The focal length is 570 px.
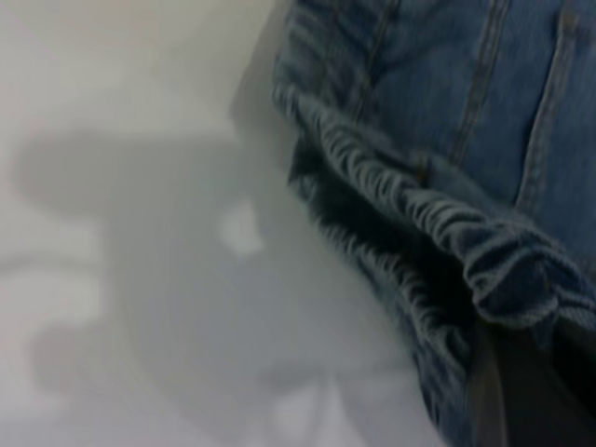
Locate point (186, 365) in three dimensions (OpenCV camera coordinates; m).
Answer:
(-0.044, 0.050, 0.213)

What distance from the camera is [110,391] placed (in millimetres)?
206

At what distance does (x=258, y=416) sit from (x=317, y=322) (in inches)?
1.66

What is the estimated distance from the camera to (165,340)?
8.34 inches

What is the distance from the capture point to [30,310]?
0.657ft

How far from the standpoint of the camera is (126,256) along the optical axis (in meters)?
0.211

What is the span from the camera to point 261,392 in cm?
22.0

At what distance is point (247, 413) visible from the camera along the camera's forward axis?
0.715 feet

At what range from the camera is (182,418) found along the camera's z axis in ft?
0.696

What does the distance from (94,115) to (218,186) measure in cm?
5.1

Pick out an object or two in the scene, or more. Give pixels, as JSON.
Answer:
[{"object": "gathered waistband", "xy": [504, 270]}]

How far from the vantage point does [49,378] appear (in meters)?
0.200

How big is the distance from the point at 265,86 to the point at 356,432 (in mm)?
145

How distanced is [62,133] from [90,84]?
0.021 metres

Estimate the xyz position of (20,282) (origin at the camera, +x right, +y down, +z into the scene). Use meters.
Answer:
(-0.099, 0.018, 0.200)
